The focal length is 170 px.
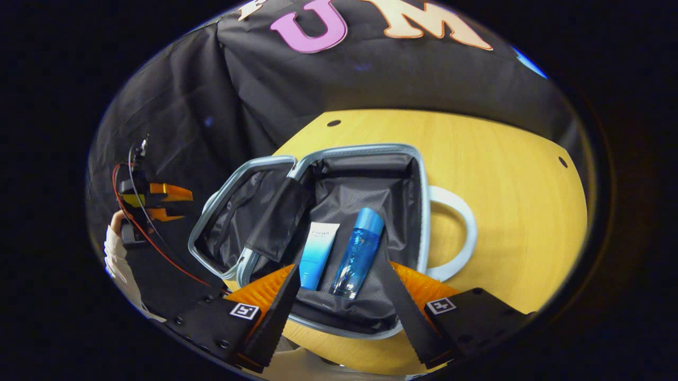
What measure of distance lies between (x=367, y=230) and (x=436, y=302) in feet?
0.563

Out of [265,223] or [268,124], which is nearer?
[265,223]

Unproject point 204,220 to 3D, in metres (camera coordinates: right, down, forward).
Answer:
(-0.305, 0.064, 0.294)

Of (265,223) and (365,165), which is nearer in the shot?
(265,223)

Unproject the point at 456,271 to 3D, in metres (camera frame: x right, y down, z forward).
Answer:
(0.133, 0.097, 0.140)

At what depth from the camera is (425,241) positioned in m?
0.159

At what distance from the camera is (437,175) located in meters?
0.298

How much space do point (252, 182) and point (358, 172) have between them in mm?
262

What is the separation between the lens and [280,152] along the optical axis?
57.9cm

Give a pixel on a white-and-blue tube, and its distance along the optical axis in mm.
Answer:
[317, 252], 251 mm

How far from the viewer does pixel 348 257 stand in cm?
22.2

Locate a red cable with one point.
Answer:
(149, 240)

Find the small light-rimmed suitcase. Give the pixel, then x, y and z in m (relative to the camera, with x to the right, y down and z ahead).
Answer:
[365, 150], at (0.049, -0.095, 0.297)

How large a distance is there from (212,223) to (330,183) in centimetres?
29.4

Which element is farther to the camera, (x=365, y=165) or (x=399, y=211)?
(x=365, y=165)

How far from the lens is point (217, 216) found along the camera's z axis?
320mm

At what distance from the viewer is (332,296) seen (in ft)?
0.666

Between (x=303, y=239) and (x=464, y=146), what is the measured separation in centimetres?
43.6

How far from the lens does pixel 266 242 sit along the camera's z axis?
21.8 centimetres

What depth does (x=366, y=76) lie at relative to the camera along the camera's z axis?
1.435 ft

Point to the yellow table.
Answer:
(503, 175)

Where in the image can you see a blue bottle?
(359, 252)
